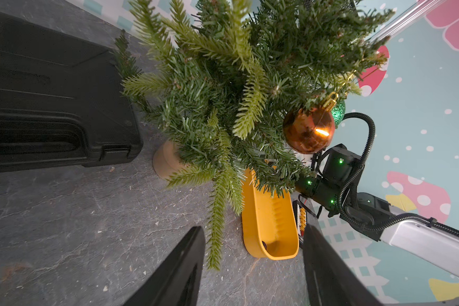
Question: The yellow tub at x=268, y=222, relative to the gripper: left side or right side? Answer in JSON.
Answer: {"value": "right"}

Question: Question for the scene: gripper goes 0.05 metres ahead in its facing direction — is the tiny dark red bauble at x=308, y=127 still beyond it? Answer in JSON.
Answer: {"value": true}

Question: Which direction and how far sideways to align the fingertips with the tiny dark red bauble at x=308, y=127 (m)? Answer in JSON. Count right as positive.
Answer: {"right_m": 0.052}

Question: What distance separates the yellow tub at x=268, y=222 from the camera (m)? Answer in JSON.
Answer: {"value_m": 0.508}

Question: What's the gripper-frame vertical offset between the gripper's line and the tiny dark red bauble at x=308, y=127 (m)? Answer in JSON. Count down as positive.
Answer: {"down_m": -0.037}

